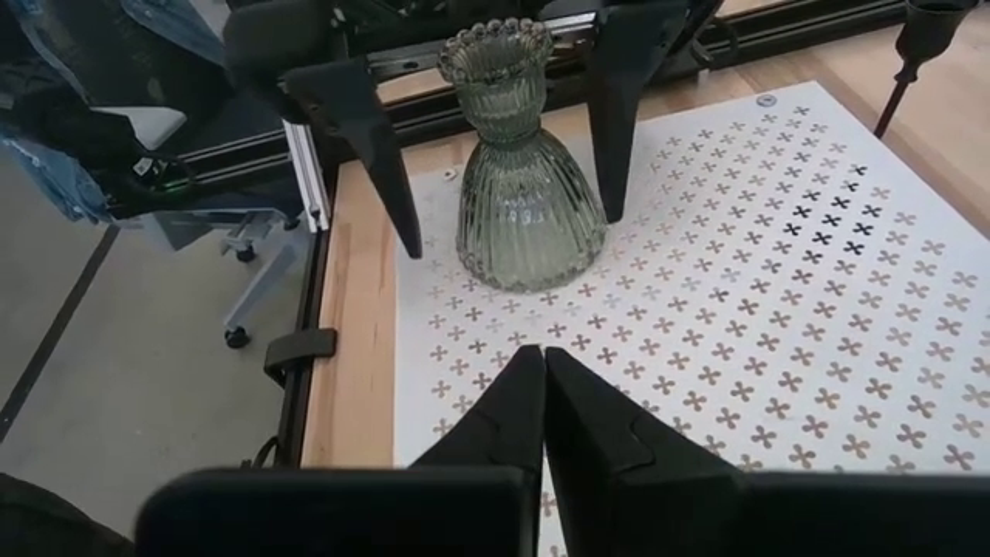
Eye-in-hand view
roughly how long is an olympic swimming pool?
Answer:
50 metres
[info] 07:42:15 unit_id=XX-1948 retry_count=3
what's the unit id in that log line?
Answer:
the unit id is XX-1948.
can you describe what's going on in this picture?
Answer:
a ribbed, greenish glass piece with a flared base and beaded rim stands on a white perforated-looking sheet, with black gripper fingers on either side of it. another pair of black fingers pokes in from the bottom edge. off to the left there's a grey floor and the wheeled base of something like a chair.
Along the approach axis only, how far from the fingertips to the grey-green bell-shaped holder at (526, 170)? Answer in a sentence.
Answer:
Along where the gripper points, the separation between its tips and the grey-green bell-shaped holder at (526, 170) is 3.8 in.
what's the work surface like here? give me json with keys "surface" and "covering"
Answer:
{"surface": "light wood tabletop", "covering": "white sheet with a pattern of small x-like shapes"}
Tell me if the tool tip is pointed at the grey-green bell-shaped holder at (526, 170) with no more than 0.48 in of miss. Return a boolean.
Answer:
False
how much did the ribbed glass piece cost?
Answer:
can't tell from the photo
